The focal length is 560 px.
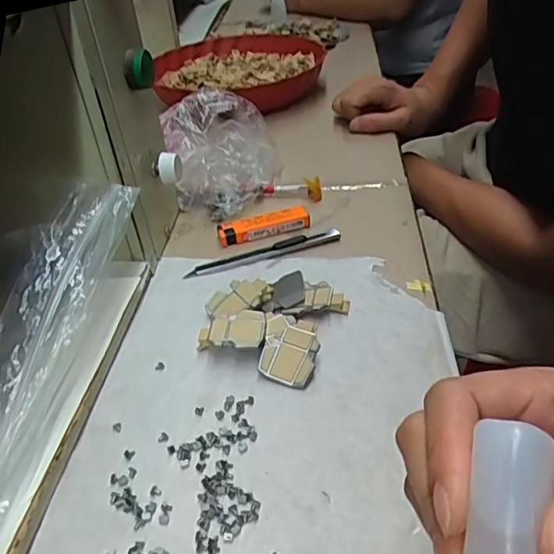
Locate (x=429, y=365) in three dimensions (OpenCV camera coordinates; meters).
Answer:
(0.094, 0.054, 0.344)

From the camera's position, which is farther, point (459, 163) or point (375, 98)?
point (459, 163)

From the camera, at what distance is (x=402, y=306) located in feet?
1.295

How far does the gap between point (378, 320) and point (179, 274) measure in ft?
0.542

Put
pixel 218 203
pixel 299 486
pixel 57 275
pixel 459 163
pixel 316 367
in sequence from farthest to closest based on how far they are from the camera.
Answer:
pixel 459 163
pixel 218 203
pixel 316 367
pixel 57 275
pixel 299 486

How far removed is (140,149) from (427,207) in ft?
1.101

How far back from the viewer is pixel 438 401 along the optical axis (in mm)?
170

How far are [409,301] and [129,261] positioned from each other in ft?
0.709

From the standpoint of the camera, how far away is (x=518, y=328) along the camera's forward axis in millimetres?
590

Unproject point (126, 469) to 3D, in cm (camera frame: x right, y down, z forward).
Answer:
(-8.4, 10.7, 31.0)

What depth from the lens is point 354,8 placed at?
3.122 feet

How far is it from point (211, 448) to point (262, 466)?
32mm

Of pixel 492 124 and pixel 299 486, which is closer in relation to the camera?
pixel 299 486

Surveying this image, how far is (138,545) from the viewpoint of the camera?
27.4 cm

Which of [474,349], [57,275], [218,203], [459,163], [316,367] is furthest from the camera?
[459,163]

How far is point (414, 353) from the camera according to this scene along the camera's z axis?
356 millimetres

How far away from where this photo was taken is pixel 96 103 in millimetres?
366

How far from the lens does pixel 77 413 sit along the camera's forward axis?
32.5 centimetres

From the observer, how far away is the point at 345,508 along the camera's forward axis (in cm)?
27.9

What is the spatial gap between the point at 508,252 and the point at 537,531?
44.5 centimetres

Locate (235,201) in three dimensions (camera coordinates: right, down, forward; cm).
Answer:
(-3.8, -6.9, 51.1)

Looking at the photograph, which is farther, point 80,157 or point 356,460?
point 80,157

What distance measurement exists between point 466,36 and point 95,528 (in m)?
0.582
